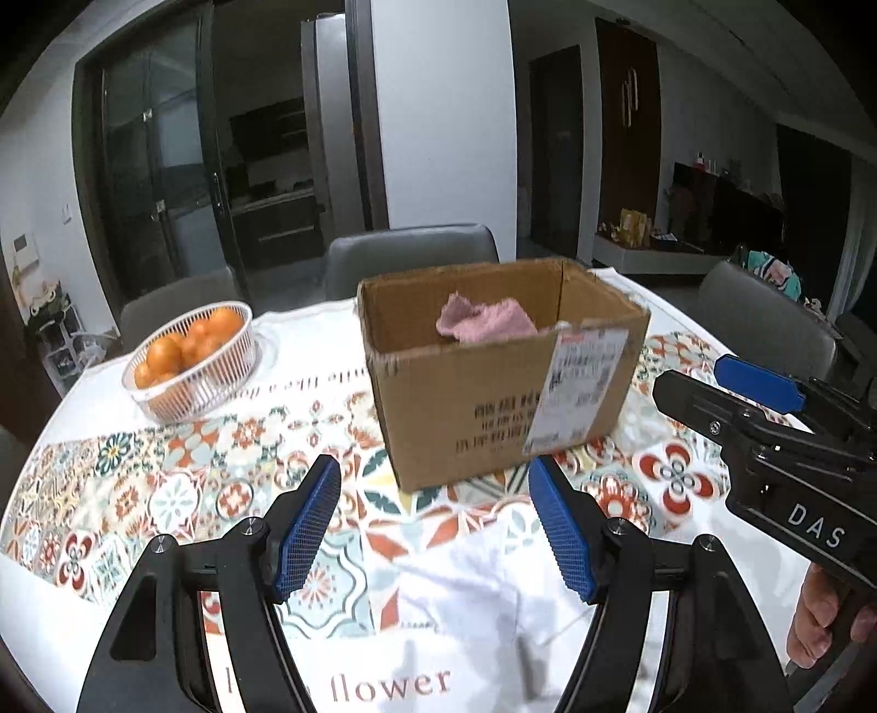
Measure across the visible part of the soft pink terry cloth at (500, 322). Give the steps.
Physical size ≈ 10.0 cm
Opposite edges: (440, 315), (535, 326)
Size in pixels = √((535 - 440)² + (326 - 315)²) = 96 px
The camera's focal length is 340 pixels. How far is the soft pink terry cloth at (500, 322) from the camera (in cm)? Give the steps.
Distance from the camera = focal length × physical size / size in pixels = 340 × 10.0 / 96 = 35.4 cm
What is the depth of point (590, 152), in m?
2.041
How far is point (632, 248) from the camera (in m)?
2.014
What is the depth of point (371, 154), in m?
1.128
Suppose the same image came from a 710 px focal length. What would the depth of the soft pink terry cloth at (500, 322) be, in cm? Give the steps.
Distance from the camera = focal length × physical size / size in pixels = 710 × 10.0 / 96 = 74.0 cm
